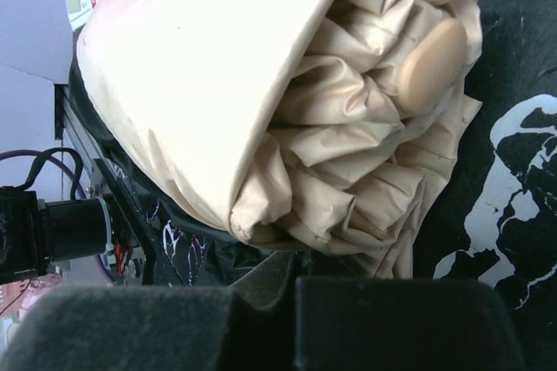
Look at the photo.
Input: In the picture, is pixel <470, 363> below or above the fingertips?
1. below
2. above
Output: 1
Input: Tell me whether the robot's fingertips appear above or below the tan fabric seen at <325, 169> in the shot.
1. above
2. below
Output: 2
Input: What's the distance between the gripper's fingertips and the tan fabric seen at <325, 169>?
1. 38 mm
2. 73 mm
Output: 2
